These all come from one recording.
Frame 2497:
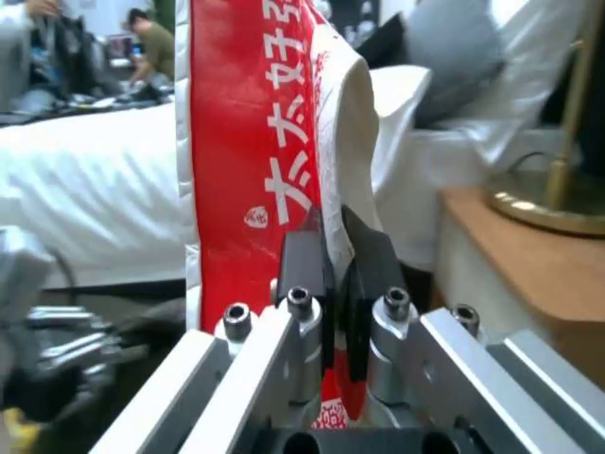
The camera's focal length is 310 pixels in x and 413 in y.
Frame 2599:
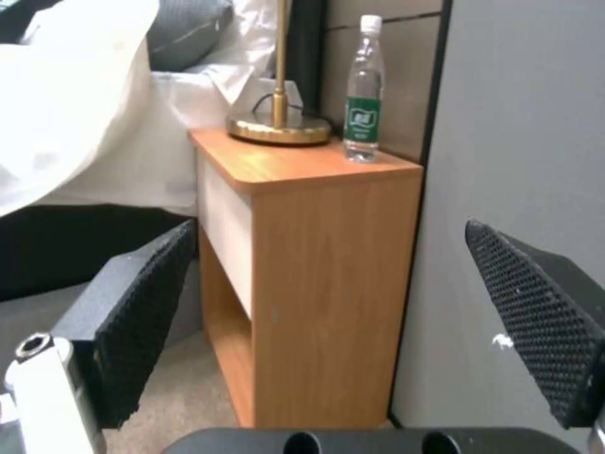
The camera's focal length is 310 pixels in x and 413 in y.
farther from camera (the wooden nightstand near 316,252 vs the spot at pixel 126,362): The wooden nightstand near 316,252.
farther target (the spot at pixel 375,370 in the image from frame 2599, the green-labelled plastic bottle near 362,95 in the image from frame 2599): The spot at pixel 375,370 in the image from frame 2599.
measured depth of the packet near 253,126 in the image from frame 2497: 17 centimetres.
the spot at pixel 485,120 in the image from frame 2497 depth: 67 centimetres.
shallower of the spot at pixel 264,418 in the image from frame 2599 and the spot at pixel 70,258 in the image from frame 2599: The spot at pixel 264,418 in the image from frame 2599.
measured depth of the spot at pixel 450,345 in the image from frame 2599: 51 centimetres.
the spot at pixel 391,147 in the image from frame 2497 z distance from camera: 60 centimetres.
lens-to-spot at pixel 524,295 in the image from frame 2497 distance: 38 centimetres.
